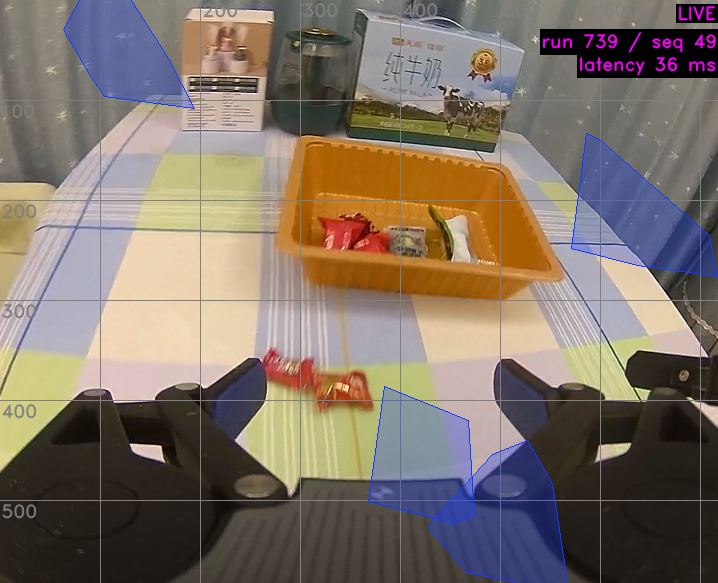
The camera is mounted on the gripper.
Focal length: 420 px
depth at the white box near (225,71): 55 centimetres.
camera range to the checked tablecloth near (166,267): 39 centimetres.
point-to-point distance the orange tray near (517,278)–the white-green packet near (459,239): 9 centimetres.
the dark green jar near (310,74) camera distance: 58 centimetres.
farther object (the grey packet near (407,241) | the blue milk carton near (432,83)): The blue milk carton.
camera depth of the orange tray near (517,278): 37 centimetres.
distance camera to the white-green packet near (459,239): 44 centimetres.
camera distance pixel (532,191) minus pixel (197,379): 32 centimetres.
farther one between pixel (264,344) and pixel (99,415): Pixel (264,344).
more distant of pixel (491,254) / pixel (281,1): Pixel (281,1).
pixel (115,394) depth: 29 centimetres.
